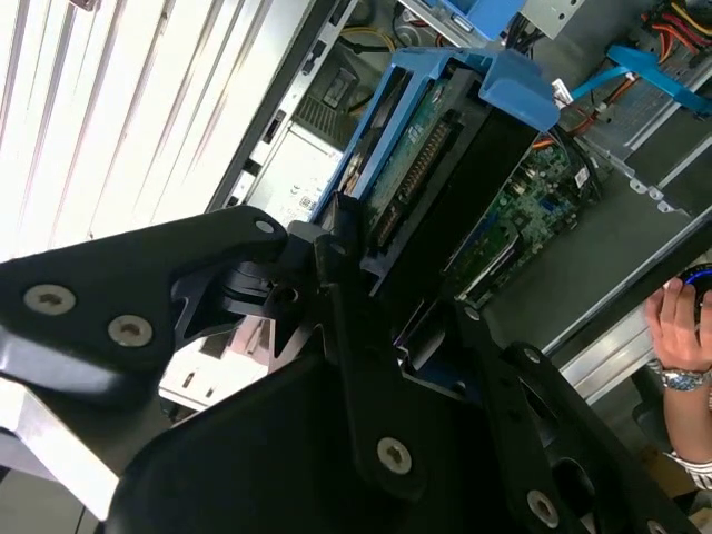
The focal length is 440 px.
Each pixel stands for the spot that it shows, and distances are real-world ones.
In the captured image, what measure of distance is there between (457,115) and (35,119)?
0.55 metres

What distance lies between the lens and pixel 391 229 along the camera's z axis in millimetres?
125

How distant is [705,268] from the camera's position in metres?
0.55

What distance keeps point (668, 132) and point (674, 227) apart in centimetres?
8.1

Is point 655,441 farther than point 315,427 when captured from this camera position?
Yes

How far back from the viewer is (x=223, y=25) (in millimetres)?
433

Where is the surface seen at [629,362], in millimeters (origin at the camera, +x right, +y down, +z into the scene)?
(417, 147, 662)

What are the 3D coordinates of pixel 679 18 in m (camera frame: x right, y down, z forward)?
(0.239, -0.181, 0.320)

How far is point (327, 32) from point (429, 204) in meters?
0.22

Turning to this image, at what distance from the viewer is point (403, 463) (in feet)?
0.21

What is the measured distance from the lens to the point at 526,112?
0.338 feet

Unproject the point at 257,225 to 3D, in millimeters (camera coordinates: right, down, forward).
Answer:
(-24, -10, 110)

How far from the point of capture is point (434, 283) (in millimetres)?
129

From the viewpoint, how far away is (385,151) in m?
0.15

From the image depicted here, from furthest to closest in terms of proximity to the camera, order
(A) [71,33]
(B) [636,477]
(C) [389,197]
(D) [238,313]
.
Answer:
(A) [71,33]
(C) [389,197]
(D) [238,313]
(B) [636,477]

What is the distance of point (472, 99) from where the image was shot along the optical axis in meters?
0.11

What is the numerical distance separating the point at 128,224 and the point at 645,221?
573 millimetres

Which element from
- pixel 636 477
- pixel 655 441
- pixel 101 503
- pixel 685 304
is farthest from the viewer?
pixel 655 441

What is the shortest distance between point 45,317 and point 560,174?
1.693ft

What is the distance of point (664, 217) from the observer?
0.39 meters

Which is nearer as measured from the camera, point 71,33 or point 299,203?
point 299,203

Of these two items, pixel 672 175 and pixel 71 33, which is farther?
pixel 71 33

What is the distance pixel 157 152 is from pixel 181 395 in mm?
403
